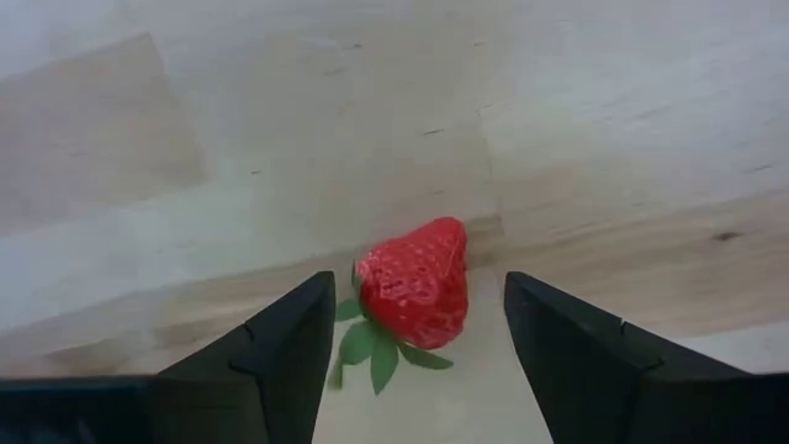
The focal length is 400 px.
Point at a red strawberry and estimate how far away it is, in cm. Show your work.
Location: (412, 269)
Edges: (411, 233), (413, 345)
Size in the image = √((413 - 411)² + (345 - 233)²) = 112 px
Actual size ≈ 3.0 cm
Distance = focal length × actual size / size in the image = 400 × 3.0 / 112 = 10.7 cm
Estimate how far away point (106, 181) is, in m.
0.126
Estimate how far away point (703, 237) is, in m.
0.119
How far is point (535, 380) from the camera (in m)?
0.091
